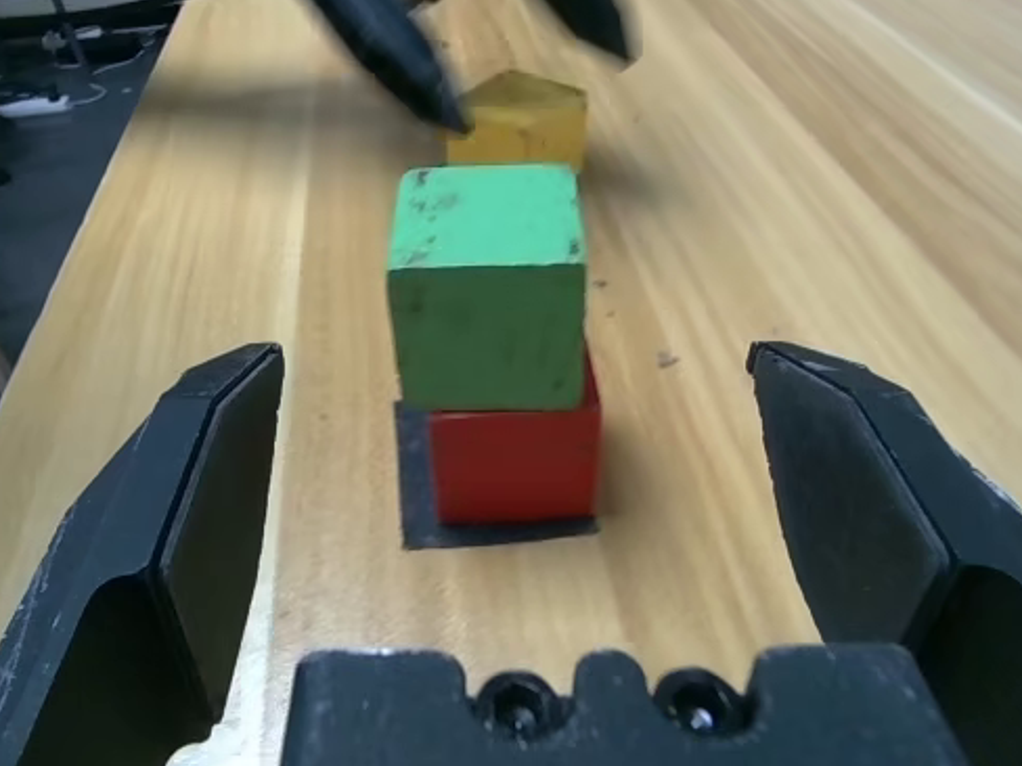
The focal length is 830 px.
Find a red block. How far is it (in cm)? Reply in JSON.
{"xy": [505, 465], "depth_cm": 19.3}
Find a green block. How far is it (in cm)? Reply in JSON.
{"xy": [486, 268], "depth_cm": 15.9}
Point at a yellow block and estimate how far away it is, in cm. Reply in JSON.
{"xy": [528, 116], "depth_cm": 29.6}
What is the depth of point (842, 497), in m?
0.09
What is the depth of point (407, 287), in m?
0.16
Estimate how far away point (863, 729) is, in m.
0.06
